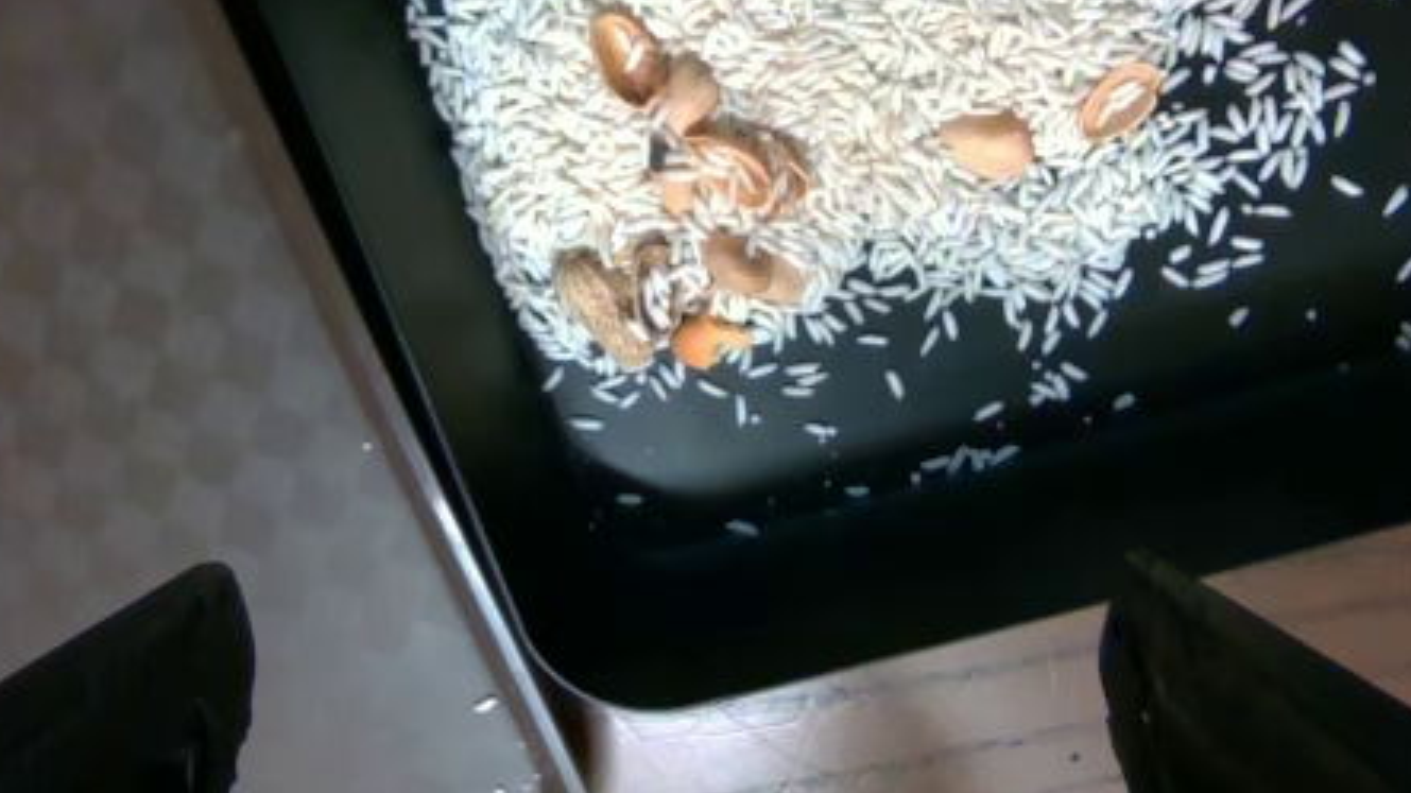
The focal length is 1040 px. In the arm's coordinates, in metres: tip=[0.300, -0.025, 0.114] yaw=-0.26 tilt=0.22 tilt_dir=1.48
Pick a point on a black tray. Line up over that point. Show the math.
Black tray: at (1307, 434)
Spot straight below the gripper: (681, 318)
Error right in the image ~ 0.127 m
Error up in the image ~ -0.021 m
Image right, in the arm's axes = (cos(yaw), sin(yaw)) = (cos(-0.26), sin(-0.26)) = (0.966, -0.257)
Image up, in the arm's axes = (-sin(yaw), cos(yaw)) = (0.257, 0.966)
Move = error right * image right + error up * image up = 0.127 * (0.966, -0.257) + (-0.021) * (0.257, 0.966) = (0.117, -0.053) m
Goal = tip + move = (0.300, -0.025) + (0.117, -0.053) = (0.417, -0.078) m
Length of the move = sqrt(0.117**2 + (-0.053)**2) = 0.128 m
Already lined up (within 0.02 m)? 0.128 >= 0.02, so no
